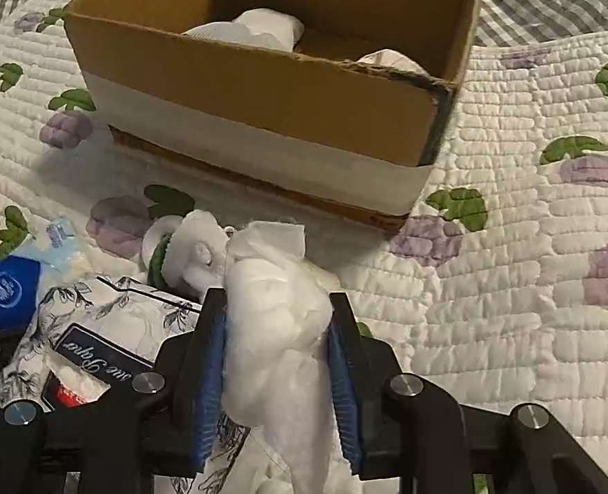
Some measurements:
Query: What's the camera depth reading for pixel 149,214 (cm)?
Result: I'd say 24.7 centimetres.
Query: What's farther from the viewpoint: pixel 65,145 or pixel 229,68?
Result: Probably pixel 65,145.
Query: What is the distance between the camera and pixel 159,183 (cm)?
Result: Somewhere near 26.1 centimetres.
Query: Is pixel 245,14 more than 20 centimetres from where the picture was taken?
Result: yes
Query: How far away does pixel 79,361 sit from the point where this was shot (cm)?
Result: Depth: 13.7 centimetres.
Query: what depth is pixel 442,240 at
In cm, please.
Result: The camera is 23.4 centimetres from pixel 442,240.
